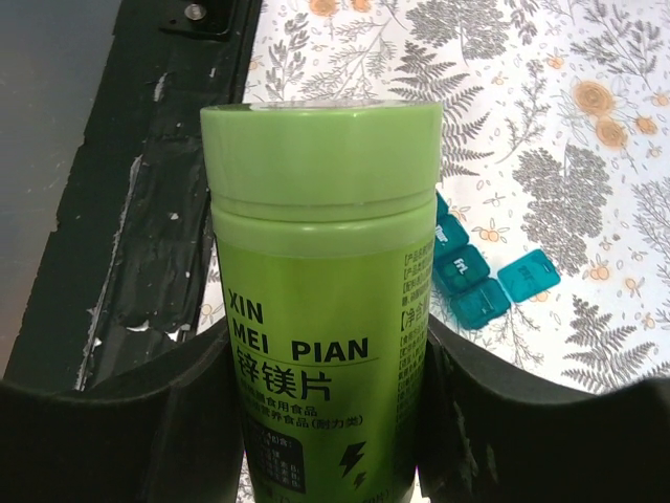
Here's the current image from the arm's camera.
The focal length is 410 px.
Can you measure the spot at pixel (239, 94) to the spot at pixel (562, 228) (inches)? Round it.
12 in
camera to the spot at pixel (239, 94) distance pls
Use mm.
380 mm
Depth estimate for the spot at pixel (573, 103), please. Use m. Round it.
0.39 m
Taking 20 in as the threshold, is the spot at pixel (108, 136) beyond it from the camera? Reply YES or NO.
NO
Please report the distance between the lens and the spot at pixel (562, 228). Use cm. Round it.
35 cm
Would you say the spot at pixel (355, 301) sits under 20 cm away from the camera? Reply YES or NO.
YES
